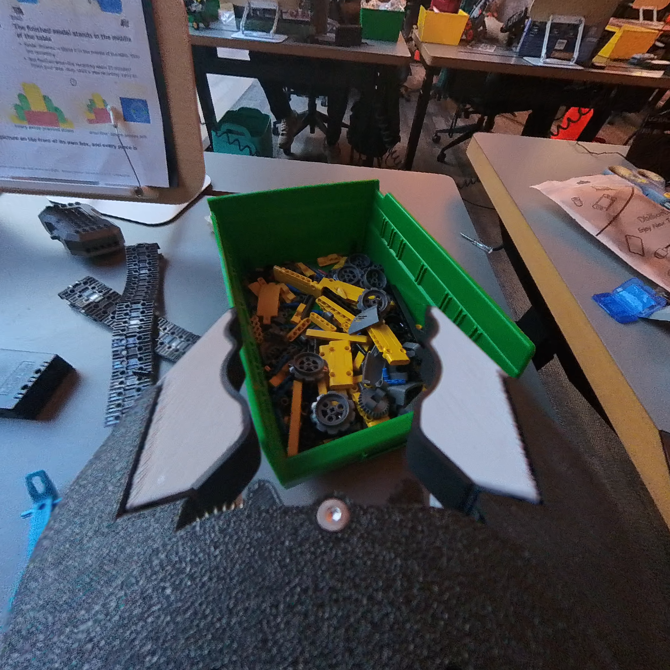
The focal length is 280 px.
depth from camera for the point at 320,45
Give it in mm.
About 1217 mm.
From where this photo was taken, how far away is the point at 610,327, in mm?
About 262 mm.
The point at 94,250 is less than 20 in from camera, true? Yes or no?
Yes.
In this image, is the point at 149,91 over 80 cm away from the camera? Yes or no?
No.
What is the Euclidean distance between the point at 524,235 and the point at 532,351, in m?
About 0.231 m.
